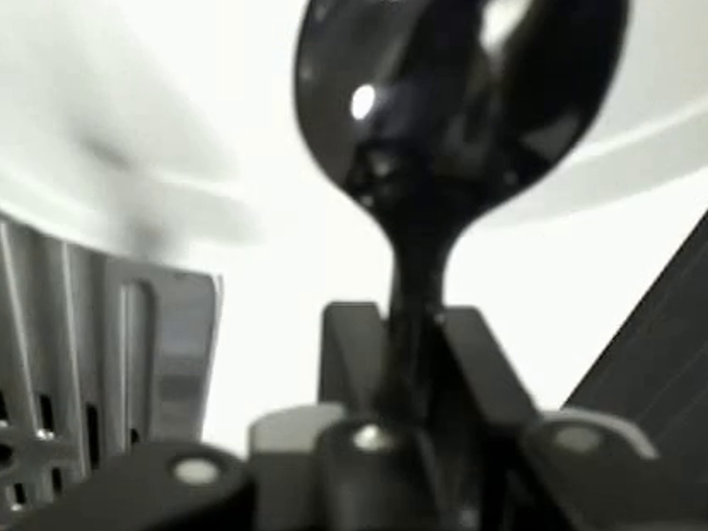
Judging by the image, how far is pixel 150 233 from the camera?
194 mm

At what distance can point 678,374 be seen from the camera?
2.902 metres

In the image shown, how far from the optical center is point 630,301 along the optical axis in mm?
371

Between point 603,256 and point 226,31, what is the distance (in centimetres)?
16.5

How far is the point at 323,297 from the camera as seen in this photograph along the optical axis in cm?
32.7

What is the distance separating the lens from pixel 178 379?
272 mm

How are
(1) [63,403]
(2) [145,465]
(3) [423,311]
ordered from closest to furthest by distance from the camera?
(2) [145,465], (3) [423,311], (1) [63,403]

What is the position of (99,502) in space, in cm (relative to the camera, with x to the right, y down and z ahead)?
(-2.4, 2.2, 11.4)

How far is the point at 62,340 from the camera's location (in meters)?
0.251

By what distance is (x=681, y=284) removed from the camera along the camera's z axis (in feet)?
8.247

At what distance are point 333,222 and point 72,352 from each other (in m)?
0.076

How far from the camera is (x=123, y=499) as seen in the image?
0.114m

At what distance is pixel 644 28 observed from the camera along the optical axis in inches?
8.24

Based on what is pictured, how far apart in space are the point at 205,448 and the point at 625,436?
0.044 meters

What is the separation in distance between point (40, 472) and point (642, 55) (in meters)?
0.185

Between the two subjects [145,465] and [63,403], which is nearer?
[145,465]

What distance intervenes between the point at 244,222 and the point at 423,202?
52 mm

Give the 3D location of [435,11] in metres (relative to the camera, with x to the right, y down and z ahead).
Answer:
(0.009, -0.030, 0.148)

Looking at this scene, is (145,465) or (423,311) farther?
(423,311)

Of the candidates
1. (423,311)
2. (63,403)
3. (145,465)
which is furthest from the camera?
(63,403)

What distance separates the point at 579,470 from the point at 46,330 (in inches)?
5.70

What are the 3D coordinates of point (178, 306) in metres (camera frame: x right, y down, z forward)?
(-0.034, 0.008, 0.241)
